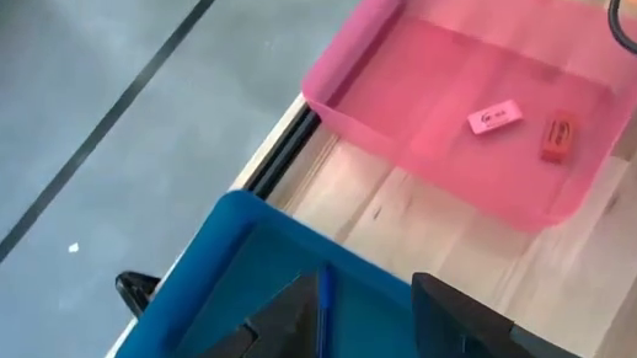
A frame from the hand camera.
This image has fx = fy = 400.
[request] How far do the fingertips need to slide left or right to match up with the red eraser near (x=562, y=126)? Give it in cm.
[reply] 20.1 cm right
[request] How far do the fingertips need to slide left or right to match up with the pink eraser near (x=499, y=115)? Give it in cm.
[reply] 14.9 cm right
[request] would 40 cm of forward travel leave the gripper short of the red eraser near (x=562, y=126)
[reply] No
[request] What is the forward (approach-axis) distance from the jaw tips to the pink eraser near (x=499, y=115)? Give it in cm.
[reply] 30.1 cm
